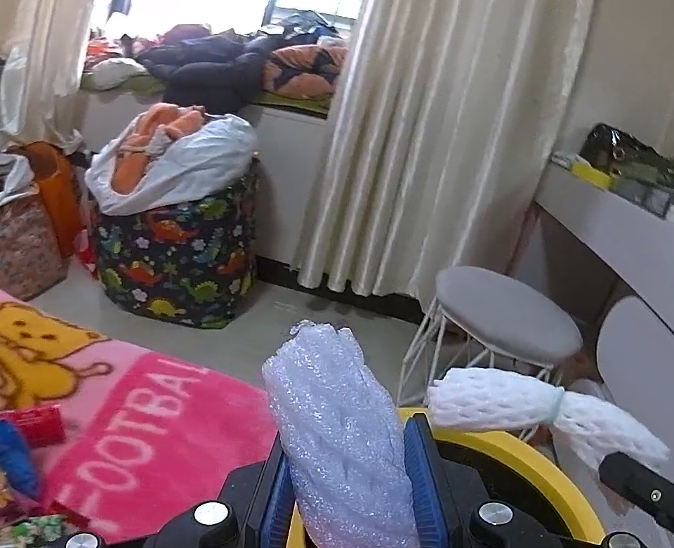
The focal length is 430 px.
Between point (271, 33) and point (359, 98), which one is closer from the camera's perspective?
point (359, 98)

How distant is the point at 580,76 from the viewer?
45.23 inches

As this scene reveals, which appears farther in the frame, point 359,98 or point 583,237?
point 359,98

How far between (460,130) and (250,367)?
92.4 cm

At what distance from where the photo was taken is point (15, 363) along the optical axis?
0.31 meters

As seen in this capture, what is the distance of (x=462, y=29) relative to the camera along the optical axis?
1.09m

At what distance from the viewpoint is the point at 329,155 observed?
1242 mm

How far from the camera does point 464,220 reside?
1.28 meters

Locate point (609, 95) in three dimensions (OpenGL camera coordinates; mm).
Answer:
(894, 634, -1156)

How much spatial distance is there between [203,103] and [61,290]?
78.0 cm

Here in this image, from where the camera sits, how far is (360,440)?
10.4cm

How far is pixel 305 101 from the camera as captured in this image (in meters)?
1.34

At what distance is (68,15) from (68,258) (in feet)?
3.08

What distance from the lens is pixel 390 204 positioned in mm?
1306

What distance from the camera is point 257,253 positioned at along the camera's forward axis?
60.62 inches

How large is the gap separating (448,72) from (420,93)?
0.11 meters

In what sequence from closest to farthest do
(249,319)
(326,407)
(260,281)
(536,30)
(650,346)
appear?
(326,407) < (650,346) < (536,30) < (249,319) < (260,281)

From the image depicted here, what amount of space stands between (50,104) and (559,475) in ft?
5.91

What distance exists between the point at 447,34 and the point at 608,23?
1.952 ft

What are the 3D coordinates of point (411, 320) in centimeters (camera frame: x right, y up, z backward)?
(27.1, -16.4, -155.0)

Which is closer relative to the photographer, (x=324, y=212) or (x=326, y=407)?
(x=326, y=407)

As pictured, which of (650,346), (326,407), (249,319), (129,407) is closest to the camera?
(326,407)

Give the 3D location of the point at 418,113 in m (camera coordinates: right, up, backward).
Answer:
(0.235, 0.477, -1.199)
